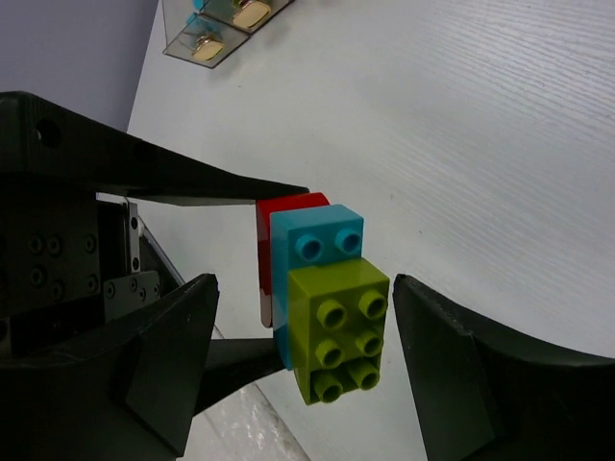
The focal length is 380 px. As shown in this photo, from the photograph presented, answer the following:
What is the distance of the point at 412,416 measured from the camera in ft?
0.96

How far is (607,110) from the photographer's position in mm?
211

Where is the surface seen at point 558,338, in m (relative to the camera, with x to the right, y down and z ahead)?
(0.155, 0.067, 0.228)

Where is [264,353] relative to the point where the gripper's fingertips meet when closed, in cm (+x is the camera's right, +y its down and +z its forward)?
(-1.7, 3.3, 1.3)

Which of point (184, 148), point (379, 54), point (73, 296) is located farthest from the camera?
point (184, 148)

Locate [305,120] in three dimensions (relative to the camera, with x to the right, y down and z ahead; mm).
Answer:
(1, -105, 367)

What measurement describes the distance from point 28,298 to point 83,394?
0.06 m

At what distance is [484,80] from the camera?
25.5 centimetres

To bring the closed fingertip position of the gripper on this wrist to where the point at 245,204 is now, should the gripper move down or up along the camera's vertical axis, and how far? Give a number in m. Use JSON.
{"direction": "up", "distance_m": 0.032}

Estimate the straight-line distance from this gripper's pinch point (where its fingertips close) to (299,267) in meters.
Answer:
0.01

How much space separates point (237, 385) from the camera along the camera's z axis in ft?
0.50

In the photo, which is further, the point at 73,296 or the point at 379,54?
the point at 379,54

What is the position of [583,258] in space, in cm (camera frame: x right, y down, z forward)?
(16.4, 1.7, 21.9)

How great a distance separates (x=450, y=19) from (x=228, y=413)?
1.520 feet

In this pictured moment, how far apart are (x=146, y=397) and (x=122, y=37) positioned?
26.44 inches

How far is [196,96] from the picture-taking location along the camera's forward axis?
49.8 centimetres

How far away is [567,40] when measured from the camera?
0.733ft

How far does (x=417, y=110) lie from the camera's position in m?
0.29

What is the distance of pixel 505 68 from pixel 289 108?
0.656 feet

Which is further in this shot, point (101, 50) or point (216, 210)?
point (101, 50)

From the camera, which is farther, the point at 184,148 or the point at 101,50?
the point at 101,50

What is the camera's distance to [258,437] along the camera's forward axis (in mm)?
419

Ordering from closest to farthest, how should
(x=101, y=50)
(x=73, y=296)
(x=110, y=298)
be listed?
(x=73, y=296)
(x=110, y=298)
(x=101, y=50)

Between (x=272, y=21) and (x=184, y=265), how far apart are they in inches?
12.83

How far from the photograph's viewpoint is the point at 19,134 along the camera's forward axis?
0.317 feet

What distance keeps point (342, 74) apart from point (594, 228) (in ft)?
0.74

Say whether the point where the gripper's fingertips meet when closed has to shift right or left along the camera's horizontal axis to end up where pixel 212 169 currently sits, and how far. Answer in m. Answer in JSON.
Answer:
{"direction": "left", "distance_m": 0.036}
